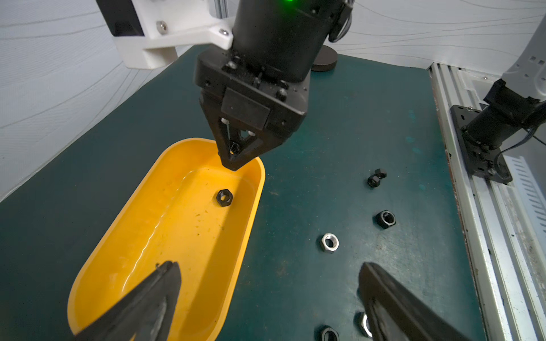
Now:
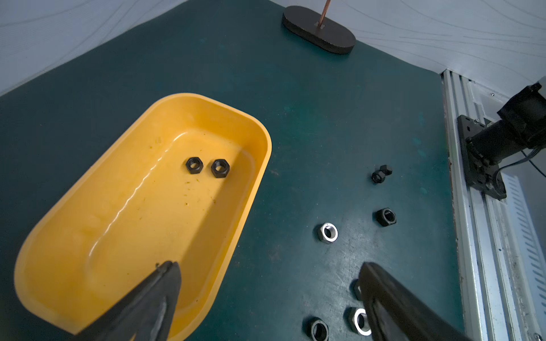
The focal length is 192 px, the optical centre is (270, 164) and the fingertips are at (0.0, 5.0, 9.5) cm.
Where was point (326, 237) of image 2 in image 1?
[328, 247]
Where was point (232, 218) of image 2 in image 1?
[239, 241]
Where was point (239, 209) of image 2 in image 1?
[243, 231]
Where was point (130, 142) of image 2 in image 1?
[147, 188]
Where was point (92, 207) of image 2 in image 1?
[121, 249]
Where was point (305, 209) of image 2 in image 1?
[306, 223]
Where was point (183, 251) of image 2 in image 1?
[200, 278]
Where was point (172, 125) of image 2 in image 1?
[179, 168]
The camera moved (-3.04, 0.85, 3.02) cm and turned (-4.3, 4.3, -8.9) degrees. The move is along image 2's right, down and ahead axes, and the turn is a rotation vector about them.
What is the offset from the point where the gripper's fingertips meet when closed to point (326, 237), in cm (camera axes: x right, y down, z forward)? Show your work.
Same point in image 1: (328, 247)
Lens distortion: small
Without the rotation = (328, 247) rotated by (4.3, -4.3, 8.9) degrees = (299, 236)
Parallax in x = 299 - 326 = -27 px
Pixels from centre = 299 - 270 = 29 px
Depth = (focal length * move right - pixels from centre * move ahead) / parallax = (192 * (-3.04) - 29 * 3.02) / (-27) = (-583.68 - 87.58) / (-27) = -671.26 / (-27) = 24.9 cm
Right of the camera: about 7.4 cm
Down from the camera: about 8.8 cm
From the fingertips = (right, down, depth) - fingertips = (7.4, 8.8, 24.9) - (0.0, 5.0, 9.5) = (7.4, 3.8, 15.4) cm
Would the fingertips close on that exact spot? no
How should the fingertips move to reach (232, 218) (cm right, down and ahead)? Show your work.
Same point in image 1: (239, 241)
Lens distortion: small
Without the rotation = (239, 241) rotated by (4.3, -4.3, 8.9) degrees = (215, 219)
Parallax in x = 215 - 232 = -17 px
Pixels from centre = 215 - 270 = -55 px
Depth = (focal length * move right - pixels from centre * move ahead) / parallax = (192 * (-3.04) - (-55) * 3.02) / (-17) = (-583.68 - (-166.1)) / (-17) = -417.58 / (-17) = 24.6 cm
Right of the camera: about -4.8 cm
Down from the camera: about 6.5 cm
From the fingertips = (right, down, depth) - fingertips = (-4.8, 6.5, 24.6) - (0.0, 5.0, 9.5) = (-4.8, 1.5, 15.1) cm
Would the fingertips close on that exact spot? no
